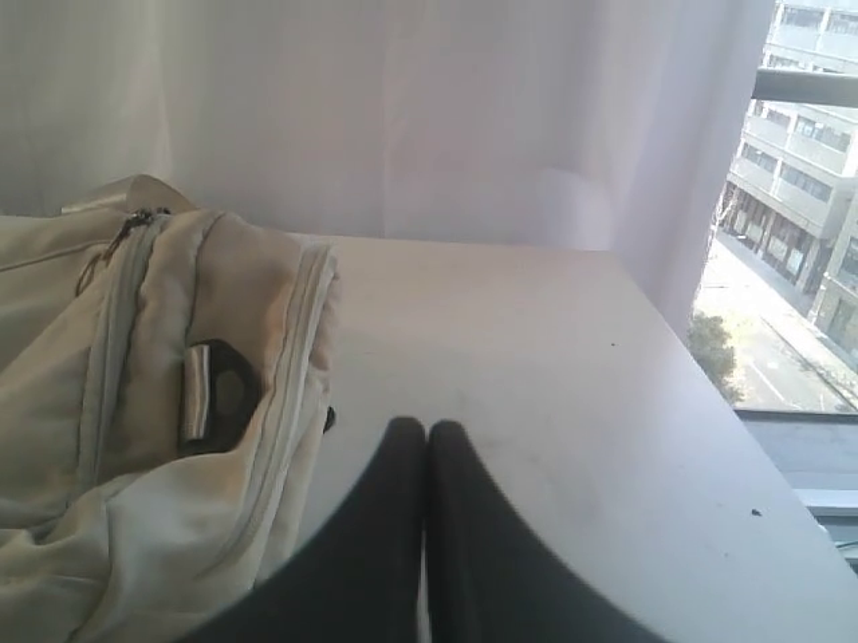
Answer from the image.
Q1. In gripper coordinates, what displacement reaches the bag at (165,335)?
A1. left: 4.1 inches, down: 1.5 inches, forward: 5.8 inches

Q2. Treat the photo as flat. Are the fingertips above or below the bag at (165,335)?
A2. below

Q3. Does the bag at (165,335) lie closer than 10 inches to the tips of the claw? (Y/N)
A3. Y

